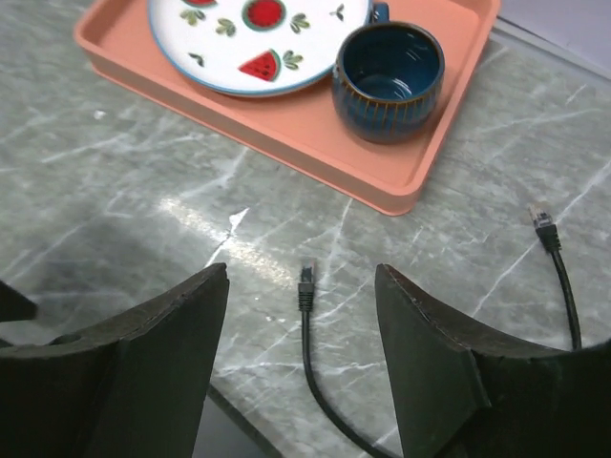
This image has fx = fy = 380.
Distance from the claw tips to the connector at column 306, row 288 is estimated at 159 mm.
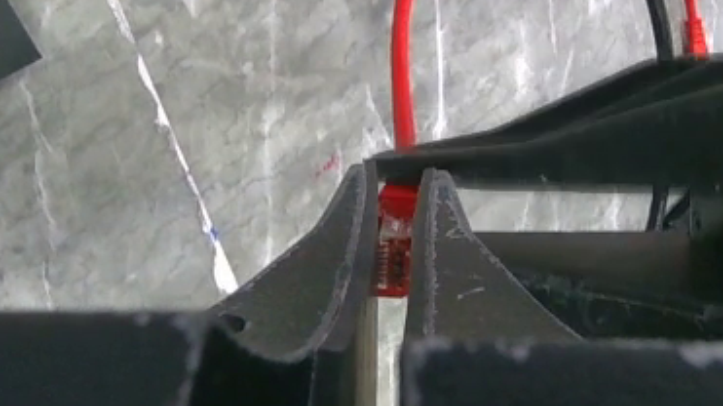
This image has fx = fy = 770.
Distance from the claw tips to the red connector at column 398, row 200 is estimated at 24 mm.
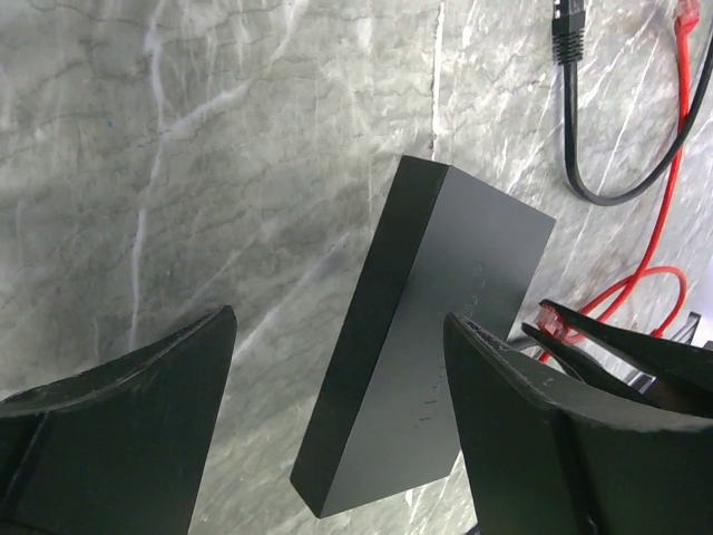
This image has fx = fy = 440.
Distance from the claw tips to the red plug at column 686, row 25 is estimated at 331 mm.
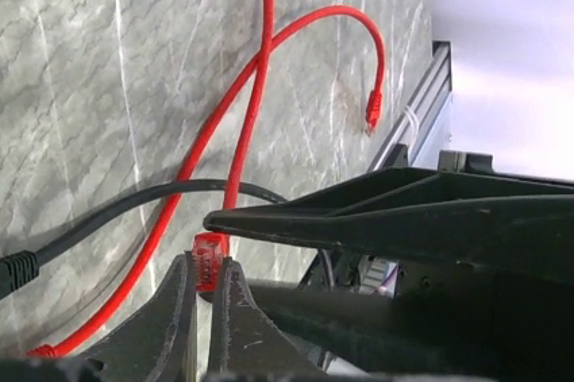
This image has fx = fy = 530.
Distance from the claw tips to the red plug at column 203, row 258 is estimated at 6 mm.
